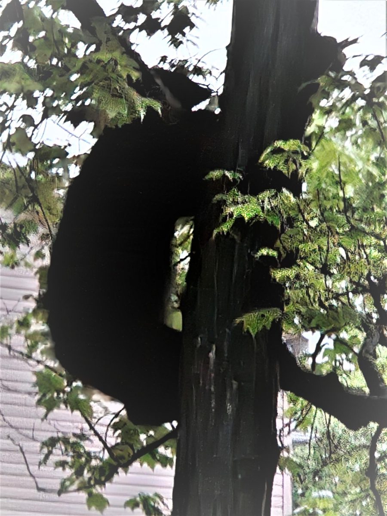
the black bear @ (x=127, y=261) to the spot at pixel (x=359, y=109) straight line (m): 0.9
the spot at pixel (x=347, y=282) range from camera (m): 2.3
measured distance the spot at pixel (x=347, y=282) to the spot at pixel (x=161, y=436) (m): 0.7
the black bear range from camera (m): 2.2
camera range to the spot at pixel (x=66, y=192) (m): 2.2
